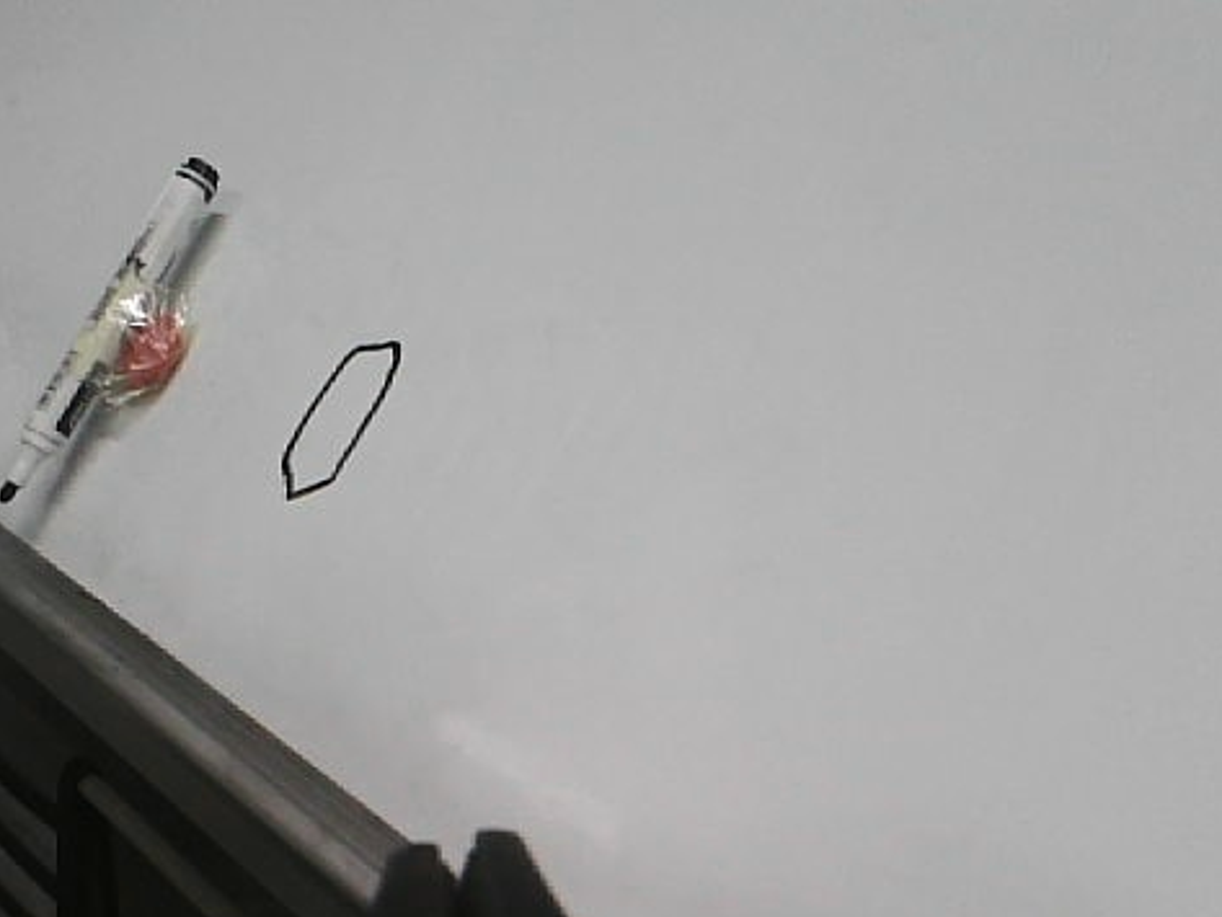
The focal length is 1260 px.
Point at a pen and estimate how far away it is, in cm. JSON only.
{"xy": [73, 391], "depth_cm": 43.6}
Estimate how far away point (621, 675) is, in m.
0.304
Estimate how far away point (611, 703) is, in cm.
30.3
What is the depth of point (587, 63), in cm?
38.9
